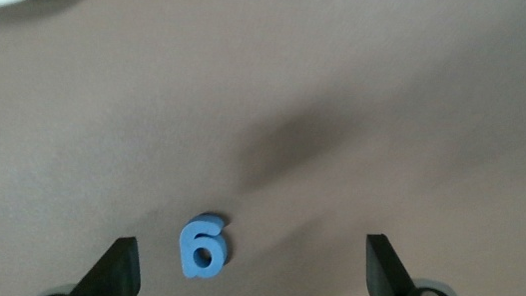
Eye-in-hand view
- Report the distance the blue letter lies ahead of the fingertips along the gripper's heading. A rough figure will do.
- The blue letter: 0.04 m.
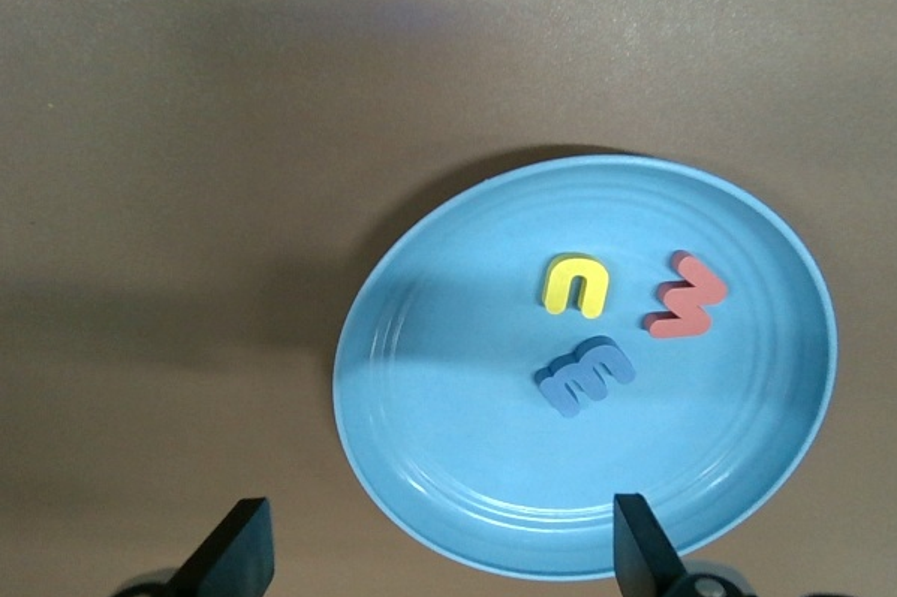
- Report the distance the small red zigzag letter at x=704, y=289 lies ahead of the fingertips along the gripper's heading. A rough figure will do.
- The small red zigzag letter at x=704, y=289: 0.07 m.
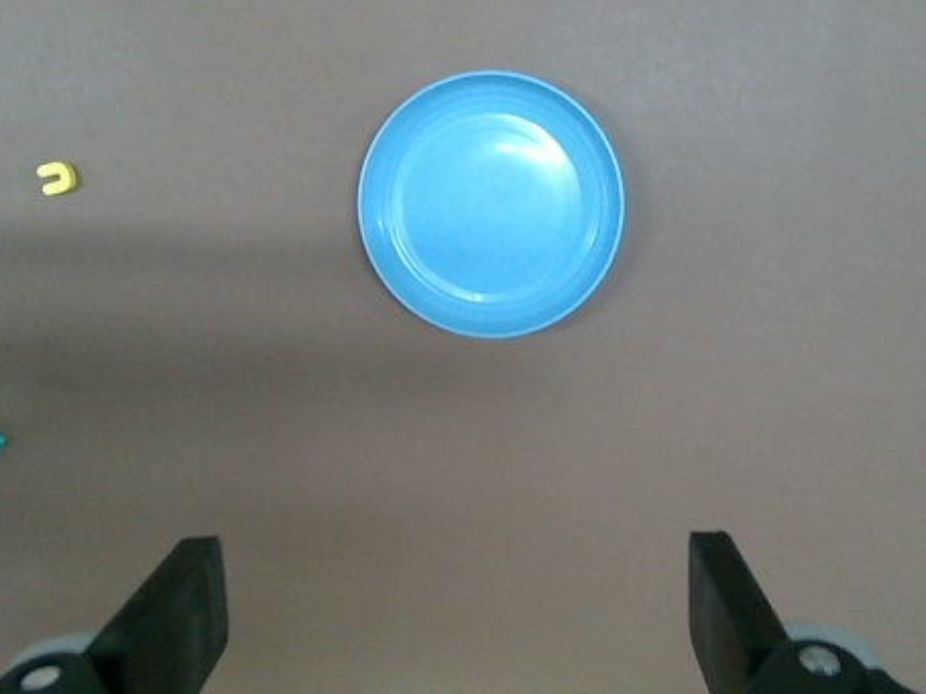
- Report the distance the blue plate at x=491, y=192 lies ahead of the fingertips along the gripper's heading. A rough figure will do.
- The blue plate: 0.44 m.
